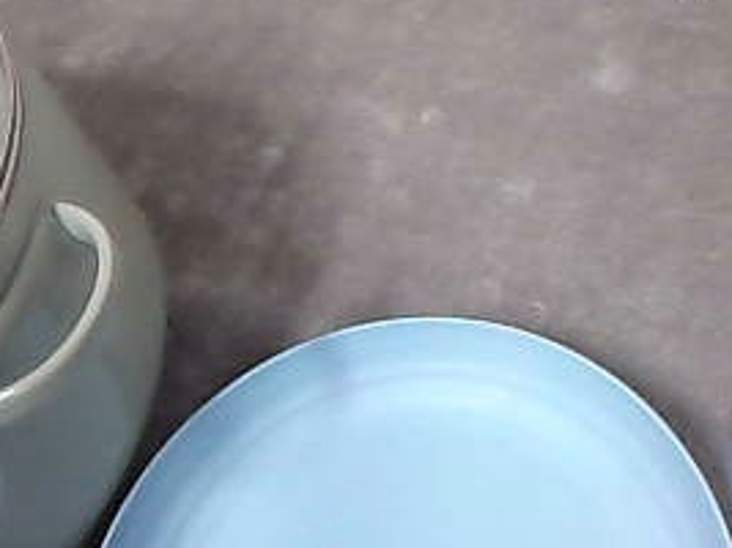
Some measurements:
What's the distance to the point at x=667, y=543 from the camera position? 37.6 cm.
Of the two, the point at x=152, y=524 and the point at x=467, y=9, which is closest to the camera? The point at x=152, y=524.
what is distance of the point at x=634, y=141 to the camera 46.9 cm.
What depth does the camera see the point at x=289, y=338 at? 46.1 cm.
Is distance camera to the point at x=122, y=157 smaller than 110 cm? Yes.
